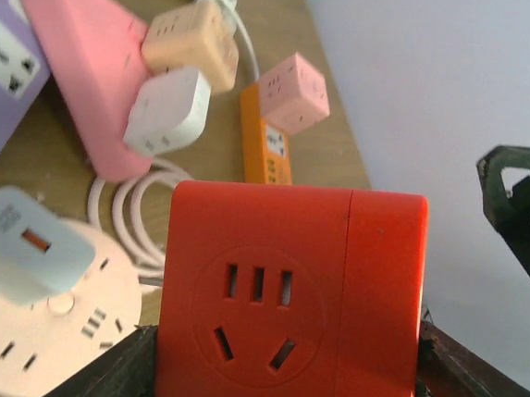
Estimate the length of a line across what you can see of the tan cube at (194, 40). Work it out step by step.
Physical size ≈ 7.4 cm
Edges: (151, 25), (239, 56)
Size in the image = sqrt((239 - 151)^2 + (56 - 25)^2) = 93 px
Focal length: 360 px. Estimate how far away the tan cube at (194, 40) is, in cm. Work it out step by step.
Depth = focal length * physical size / size in the image = 360 * 7.4 / 93 = 28.6 cm
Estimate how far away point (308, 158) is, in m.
0.544
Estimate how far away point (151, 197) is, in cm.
30.8
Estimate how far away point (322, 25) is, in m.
0.781
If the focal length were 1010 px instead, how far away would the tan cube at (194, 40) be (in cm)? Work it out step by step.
Depth = focal length * physical size / size in the image = 1010 * 7.4 / 93 = 80.4 cm
